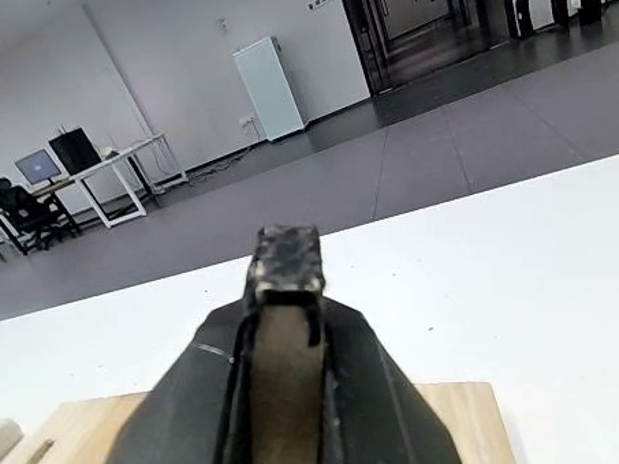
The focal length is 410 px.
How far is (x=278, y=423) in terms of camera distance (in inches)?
2.78

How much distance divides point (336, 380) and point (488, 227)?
0.287 meters

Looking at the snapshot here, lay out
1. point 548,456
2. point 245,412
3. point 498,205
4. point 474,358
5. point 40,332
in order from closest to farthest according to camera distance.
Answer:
point 245,412, point 548,456, point 474,358, point 498,205, point 40,332

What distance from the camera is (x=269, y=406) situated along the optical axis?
2.76 inches

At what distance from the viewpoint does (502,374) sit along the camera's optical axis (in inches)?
7.64

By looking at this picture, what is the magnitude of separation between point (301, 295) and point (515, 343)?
0.601ft

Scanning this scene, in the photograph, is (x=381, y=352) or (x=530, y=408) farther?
(x=530, y=408)

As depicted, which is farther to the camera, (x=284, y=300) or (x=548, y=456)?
(x=548, y=456)

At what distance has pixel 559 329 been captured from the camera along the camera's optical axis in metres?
0.209

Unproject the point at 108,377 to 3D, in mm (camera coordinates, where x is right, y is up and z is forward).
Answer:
(-166, -120, 325)

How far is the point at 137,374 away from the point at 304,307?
29.5 cm

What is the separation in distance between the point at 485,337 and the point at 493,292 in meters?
0.041

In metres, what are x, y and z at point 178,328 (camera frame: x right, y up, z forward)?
(-0.117, -0.086, 0.357)

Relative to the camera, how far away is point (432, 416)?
62 millimetres

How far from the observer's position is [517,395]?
181 millimetres

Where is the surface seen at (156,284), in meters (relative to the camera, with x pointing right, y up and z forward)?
(-0.181, -0.062, 0.478)

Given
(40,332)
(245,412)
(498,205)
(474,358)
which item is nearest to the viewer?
(245,412)

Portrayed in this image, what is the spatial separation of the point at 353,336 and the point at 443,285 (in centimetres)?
21.6

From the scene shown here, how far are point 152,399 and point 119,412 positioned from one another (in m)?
0.209

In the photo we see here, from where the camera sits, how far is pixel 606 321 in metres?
0.203

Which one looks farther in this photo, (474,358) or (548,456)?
(474,358)

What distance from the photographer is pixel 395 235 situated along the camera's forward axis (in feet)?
1.190

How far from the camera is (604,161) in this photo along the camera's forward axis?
0.350 meters
